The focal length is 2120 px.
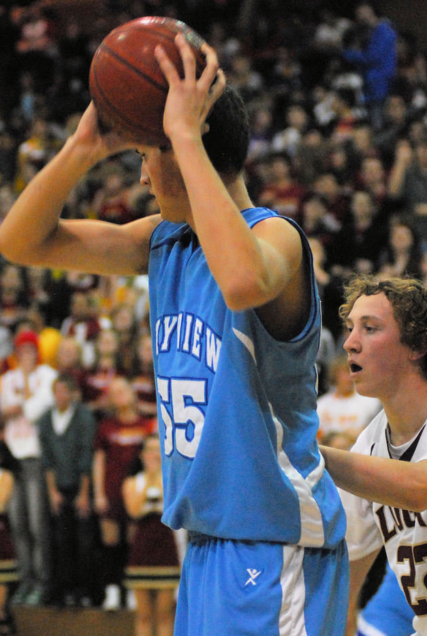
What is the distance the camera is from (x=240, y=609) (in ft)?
14.3

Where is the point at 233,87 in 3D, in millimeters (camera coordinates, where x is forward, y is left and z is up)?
(4651, -43, 506)

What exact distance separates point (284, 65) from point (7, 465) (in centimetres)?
1064

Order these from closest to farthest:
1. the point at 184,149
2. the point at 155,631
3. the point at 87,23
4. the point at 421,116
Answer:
the point at 184,149 → the point at 155,631 → the point at 421,116 → the point at 87,23

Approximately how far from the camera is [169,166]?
4.48 meters

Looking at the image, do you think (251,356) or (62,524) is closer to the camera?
(251,356)

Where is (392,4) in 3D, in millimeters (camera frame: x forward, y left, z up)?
(28352, -2398, 4194)

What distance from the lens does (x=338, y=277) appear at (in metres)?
16.2

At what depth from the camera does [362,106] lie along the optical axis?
23.2 m

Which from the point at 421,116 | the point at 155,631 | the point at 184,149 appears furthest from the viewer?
the point at 421,116

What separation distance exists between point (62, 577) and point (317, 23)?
41.2 ft

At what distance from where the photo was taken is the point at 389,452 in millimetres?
6100

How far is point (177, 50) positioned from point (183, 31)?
4.8 inches

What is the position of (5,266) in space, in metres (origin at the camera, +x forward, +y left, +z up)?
(20.71, 2.04, 0.50)

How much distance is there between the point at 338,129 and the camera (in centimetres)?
2106

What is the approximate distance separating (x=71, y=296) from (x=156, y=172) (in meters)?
15.0

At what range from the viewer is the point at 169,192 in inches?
179

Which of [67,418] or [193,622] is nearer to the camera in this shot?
[193,622]

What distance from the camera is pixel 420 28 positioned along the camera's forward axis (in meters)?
28.0

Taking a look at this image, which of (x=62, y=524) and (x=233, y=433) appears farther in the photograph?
(x=62, y=524)

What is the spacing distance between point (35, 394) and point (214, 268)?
41.5ft

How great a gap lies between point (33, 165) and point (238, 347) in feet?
64.7

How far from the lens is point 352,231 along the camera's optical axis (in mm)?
17251
